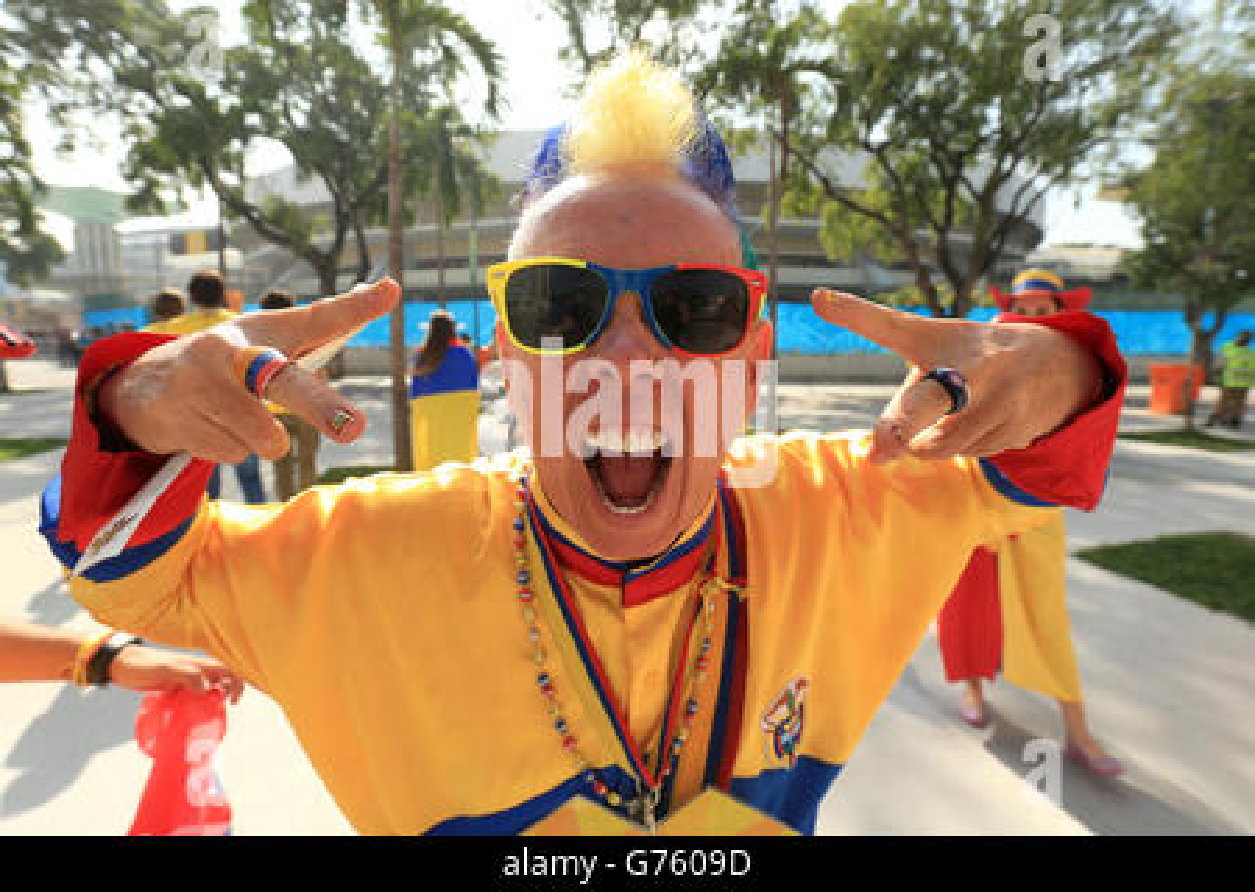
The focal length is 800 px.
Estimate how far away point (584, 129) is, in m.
0.504
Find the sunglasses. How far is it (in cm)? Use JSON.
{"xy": [598, 291], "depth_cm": 44.7}
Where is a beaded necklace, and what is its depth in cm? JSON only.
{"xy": [550, 692], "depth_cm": 47.2}
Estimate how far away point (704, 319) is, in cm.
45.1
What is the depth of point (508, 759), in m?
0.466
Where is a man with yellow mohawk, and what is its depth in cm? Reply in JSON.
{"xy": [587, 531], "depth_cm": 46.7}
